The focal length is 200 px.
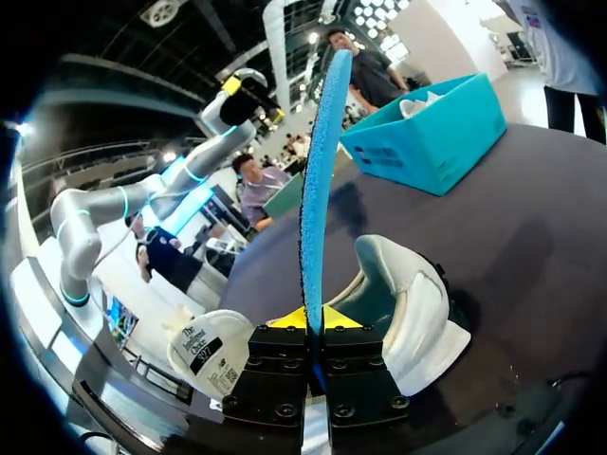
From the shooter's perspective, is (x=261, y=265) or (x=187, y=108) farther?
(x=187, y=108)

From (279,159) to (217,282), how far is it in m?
5.17

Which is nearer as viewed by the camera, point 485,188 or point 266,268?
point 485,188

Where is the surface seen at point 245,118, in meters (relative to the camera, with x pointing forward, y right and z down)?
(0.358, -0.154, -0.247)

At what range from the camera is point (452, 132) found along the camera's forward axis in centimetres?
23.7

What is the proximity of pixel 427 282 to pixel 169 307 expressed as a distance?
3.44m

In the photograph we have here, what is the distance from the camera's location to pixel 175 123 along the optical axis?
13.963 feet

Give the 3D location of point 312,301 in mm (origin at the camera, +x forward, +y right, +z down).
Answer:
(90, -2, 33)

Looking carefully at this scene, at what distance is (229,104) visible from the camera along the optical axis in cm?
31.9

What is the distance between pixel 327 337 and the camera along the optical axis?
7.7 centimetres

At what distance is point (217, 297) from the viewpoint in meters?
1.54

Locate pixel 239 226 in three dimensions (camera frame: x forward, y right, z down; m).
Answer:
(4.718, -1.925, -0.172)

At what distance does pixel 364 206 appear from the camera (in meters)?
0.44

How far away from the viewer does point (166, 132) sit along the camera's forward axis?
4210 mm

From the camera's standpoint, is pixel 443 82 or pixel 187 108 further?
pixel 187 108

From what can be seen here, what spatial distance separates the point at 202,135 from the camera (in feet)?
17.54

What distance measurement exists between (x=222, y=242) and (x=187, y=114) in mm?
4169

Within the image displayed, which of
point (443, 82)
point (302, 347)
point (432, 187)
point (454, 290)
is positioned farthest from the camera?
point (443, 82)

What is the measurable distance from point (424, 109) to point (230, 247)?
3.78 metres

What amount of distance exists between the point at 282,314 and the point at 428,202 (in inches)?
12.59

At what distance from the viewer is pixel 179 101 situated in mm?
3747

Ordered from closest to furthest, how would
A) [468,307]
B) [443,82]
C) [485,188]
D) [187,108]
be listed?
[468,307] < [485,188] < [443,82] < [187,108]

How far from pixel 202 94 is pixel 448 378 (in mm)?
7000
